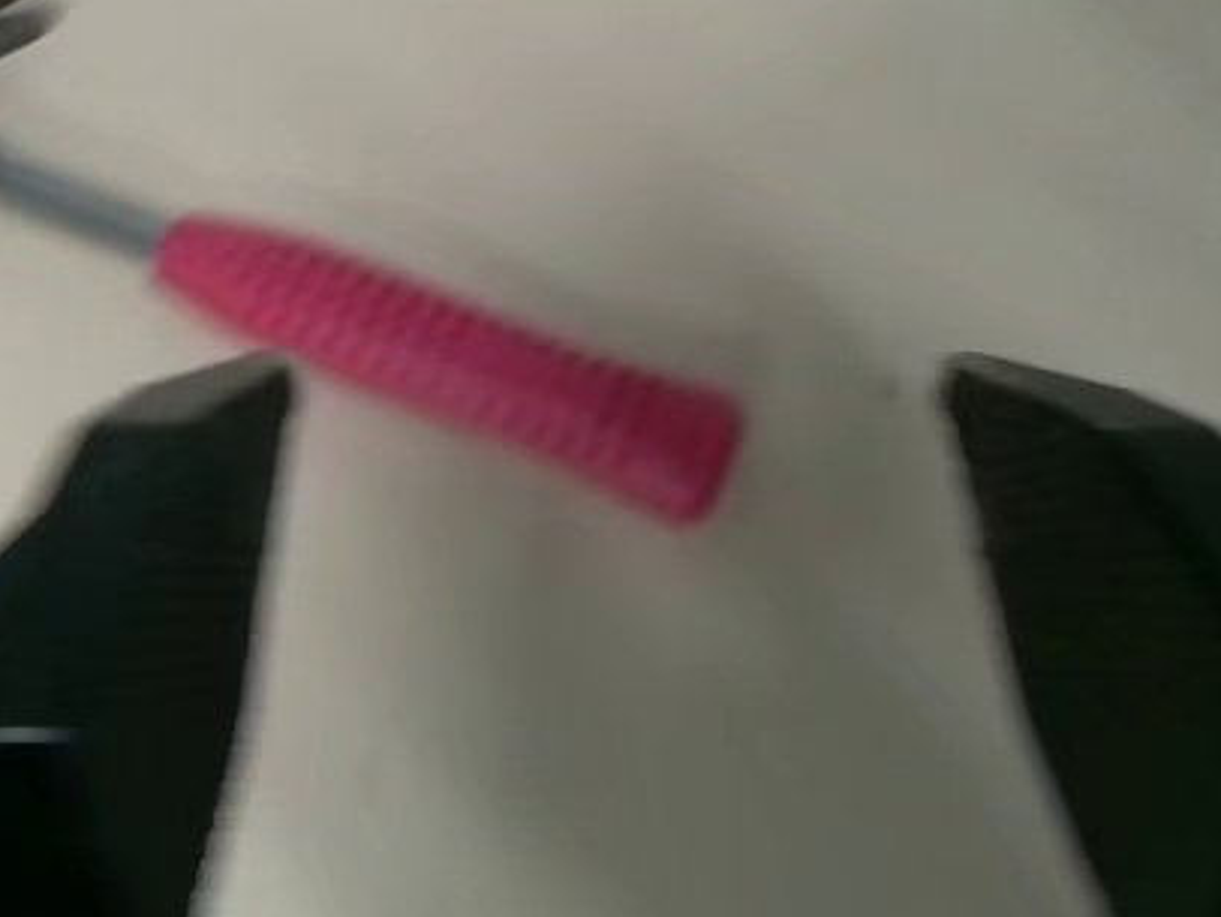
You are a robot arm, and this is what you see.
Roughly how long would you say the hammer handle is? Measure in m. about 0.100 m
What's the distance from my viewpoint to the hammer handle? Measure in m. about 0.181 m
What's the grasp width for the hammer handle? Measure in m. about 0.018 m
